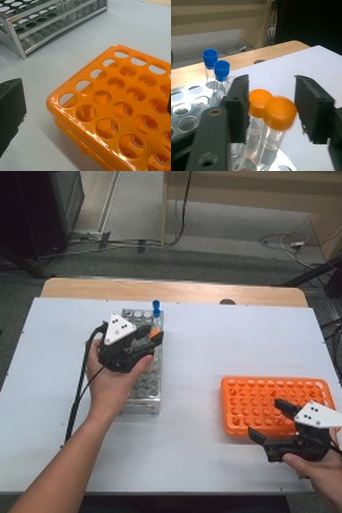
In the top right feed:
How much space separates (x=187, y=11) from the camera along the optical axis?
4.241ft

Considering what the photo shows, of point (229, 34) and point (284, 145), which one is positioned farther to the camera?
point (229, 34)

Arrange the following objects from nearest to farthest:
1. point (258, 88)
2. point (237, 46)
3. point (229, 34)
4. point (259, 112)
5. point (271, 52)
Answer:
point (259, 112)
point (258, 88)
point (271, 52)
point (237, 46)
point (229, 34)

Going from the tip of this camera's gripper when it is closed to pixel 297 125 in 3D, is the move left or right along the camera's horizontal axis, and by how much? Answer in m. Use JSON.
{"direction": "right", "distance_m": 0.060}

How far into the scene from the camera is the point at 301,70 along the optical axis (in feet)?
1.347

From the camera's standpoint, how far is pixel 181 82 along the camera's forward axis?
349 millimetres

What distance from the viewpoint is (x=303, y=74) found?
15.53 inches

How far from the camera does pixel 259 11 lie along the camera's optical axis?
5.512 ft

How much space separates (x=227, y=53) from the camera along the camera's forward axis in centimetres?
188.9

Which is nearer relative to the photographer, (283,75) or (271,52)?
(283,75)

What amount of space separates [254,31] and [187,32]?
83.0 centimetres

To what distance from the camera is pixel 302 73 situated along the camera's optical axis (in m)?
0.396

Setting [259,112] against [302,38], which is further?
[302,38]

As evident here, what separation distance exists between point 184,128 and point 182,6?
140.2 cm

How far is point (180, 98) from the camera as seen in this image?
0.182m

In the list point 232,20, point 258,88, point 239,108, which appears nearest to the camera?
point 239,108

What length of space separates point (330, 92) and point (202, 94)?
28.0 centimetres

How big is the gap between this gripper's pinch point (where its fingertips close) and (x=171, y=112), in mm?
118

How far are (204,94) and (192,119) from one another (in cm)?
3.9

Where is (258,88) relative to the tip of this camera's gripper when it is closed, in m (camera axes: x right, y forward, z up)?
(-0.006, 0.221, -0.003)

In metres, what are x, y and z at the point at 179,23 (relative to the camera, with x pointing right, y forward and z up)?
(-0.659, 1.309, 0.532)

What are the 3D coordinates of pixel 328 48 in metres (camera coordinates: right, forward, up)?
(0.559, 1.202, 0.292)

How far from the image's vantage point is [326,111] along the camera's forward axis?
2.94 inches

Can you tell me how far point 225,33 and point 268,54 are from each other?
2.097 m

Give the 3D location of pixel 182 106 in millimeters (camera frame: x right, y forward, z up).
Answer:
(-83, 173, -24)

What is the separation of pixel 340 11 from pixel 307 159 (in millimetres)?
1156

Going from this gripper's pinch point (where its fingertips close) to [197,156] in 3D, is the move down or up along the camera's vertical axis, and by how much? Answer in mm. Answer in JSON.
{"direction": "down", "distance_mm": 19}
